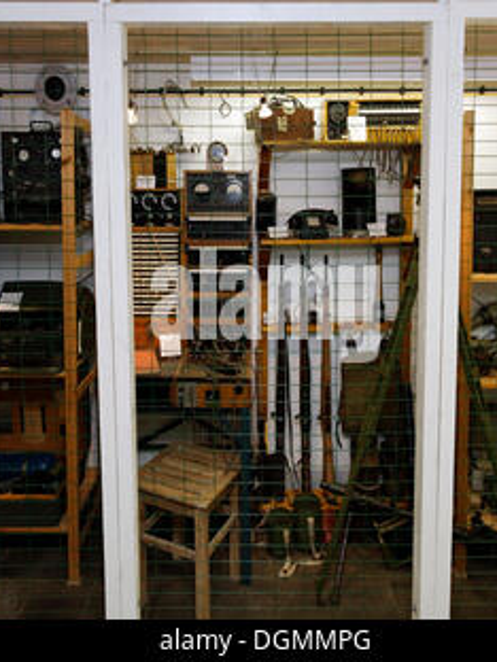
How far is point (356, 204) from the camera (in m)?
3.781
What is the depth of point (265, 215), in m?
3.672
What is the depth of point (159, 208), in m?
3.664
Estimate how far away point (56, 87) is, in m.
3.656
